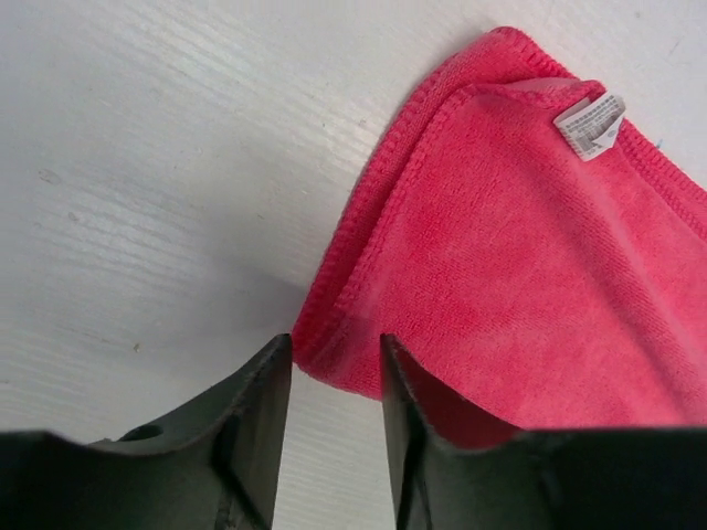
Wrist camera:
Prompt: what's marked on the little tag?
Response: small dark printed text

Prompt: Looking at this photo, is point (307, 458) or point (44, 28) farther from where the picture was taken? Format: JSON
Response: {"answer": "point (307, 458)"}

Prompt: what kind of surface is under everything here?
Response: a pale, whitish flat surface

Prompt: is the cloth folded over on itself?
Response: yes, it is

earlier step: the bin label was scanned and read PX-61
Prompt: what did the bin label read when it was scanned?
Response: PX-61

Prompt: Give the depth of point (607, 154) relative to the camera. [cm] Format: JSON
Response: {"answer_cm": 17.0}

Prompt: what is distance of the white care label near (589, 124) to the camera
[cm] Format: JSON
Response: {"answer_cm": 15.0}

